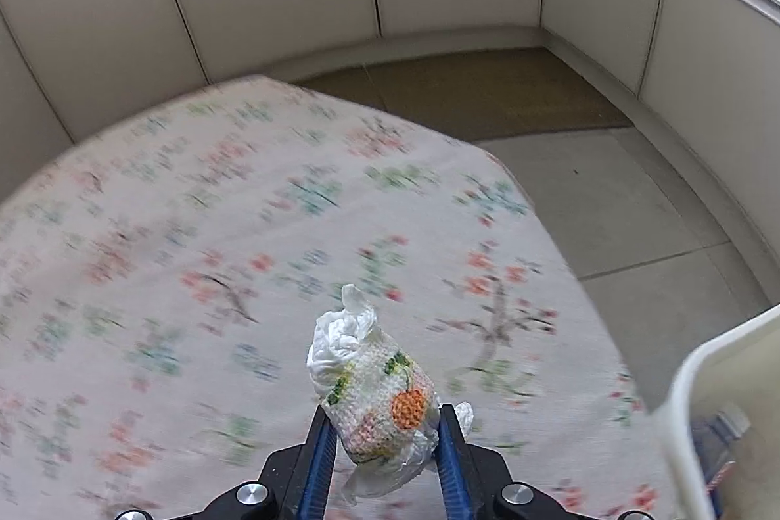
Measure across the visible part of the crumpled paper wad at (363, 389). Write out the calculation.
Actual size ≈ 2.9 cm
Edges: (320, 402), (425, 373)
Apparent size = √((425 − 320)² + (402 − 373)²) = 109 px
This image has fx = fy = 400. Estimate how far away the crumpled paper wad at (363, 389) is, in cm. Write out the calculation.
Distance = focal length × actual size / apparent size = 400 × 2.9 / 109 = 10.6 cm
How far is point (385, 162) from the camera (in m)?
0.244
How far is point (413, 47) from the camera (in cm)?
79.4
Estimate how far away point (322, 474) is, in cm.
9.4
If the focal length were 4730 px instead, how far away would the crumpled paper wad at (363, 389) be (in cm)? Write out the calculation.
Distance = focal length × actual size / apparent size = 4730 × 2.9 / 109 = 125.8 cm
